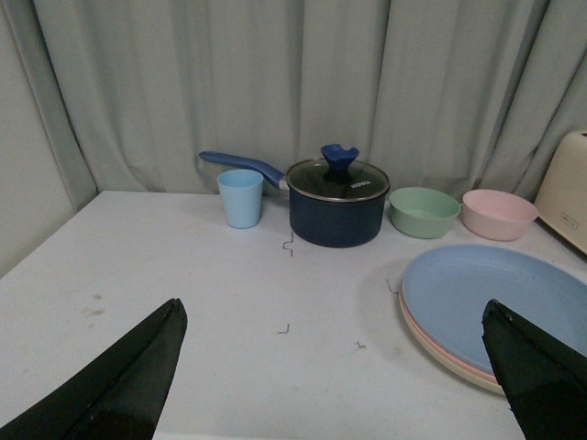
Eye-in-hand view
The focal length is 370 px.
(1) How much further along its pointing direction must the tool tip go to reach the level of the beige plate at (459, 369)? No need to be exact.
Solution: Roughly 17 cm
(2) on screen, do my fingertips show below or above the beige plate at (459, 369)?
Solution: Above
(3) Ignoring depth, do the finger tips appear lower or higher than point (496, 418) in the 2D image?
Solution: Higher
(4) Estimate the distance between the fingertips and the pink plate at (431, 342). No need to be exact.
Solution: Roughly 32 cm
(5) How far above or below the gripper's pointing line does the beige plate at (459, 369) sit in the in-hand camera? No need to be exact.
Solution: Down 24 cm
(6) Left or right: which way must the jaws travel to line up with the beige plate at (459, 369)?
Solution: Right
